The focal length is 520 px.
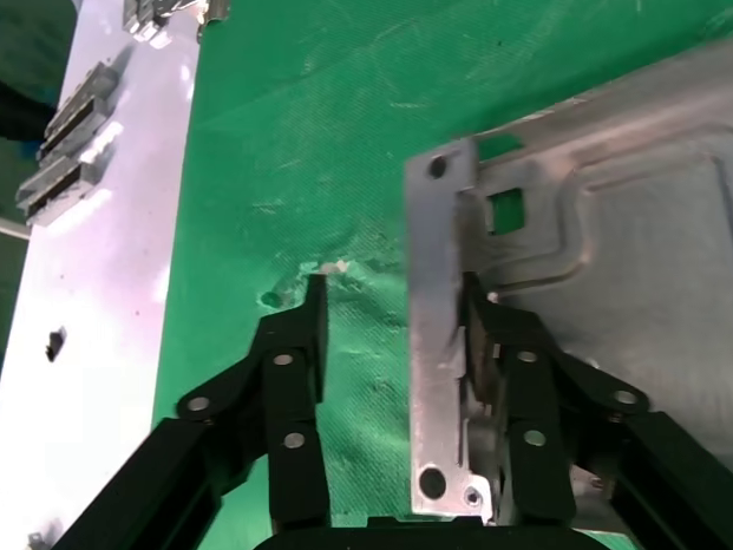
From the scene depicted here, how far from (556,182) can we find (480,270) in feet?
0.120

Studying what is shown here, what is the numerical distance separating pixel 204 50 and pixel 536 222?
0.236 meters

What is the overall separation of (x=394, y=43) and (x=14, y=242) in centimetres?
283.6

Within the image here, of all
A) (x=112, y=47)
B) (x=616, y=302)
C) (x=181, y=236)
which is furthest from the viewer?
(x=112, y=47)

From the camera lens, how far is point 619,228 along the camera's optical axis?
150 mm

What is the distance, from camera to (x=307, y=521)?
0.081 meters

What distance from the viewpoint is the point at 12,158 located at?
2.577 m

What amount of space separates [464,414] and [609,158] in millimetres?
89

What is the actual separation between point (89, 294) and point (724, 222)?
55.2 centimetres

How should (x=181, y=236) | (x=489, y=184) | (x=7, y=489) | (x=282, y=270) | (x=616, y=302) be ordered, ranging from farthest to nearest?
(x=7, y=489) → (x=181, y=236) → (x=282, y=270) → (x=489, y=184) → (x=616, y=302)

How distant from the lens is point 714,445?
12.6cm

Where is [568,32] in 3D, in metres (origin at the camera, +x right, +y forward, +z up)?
(0.070, 0.178, 0.084)

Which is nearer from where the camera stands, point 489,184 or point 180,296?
point 489,184

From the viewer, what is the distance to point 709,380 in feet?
0.426

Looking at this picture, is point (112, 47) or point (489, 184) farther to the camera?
point (112, 47)

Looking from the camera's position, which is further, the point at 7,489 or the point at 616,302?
the point at 7,489

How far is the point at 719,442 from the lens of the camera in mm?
126

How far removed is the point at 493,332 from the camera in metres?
0.126

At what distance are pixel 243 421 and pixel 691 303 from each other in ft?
0.385

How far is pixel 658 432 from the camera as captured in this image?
95 millimetres

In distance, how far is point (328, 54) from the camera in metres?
0.244

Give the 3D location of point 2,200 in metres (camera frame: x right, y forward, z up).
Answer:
(-1.870, 2.589, 0.385)

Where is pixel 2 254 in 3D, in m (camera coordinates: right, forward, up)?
(-1.809, 2.502, 0.103)
